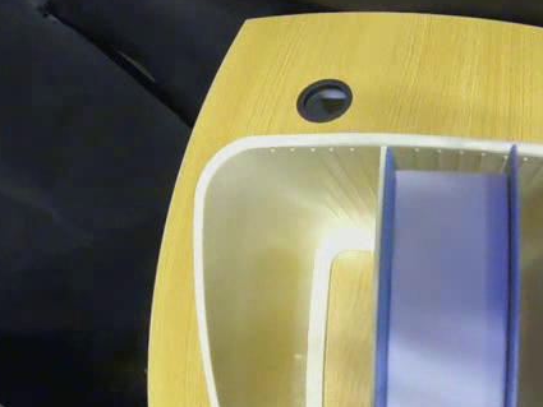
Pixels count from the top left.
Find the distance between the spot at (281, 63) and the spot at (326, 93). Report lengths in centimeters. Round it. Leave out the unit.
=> 7
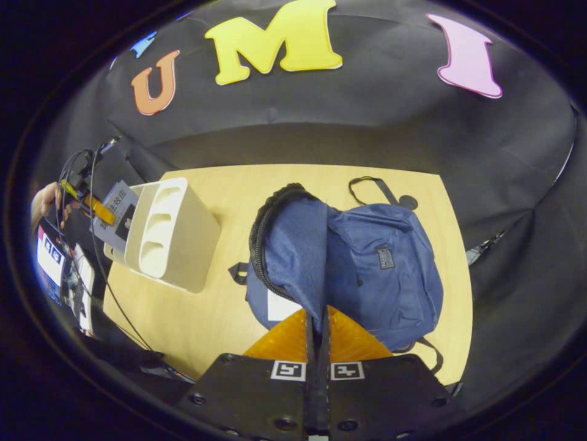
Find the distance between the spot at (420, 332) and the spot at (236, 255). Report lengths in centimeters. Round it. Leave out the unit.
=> 44
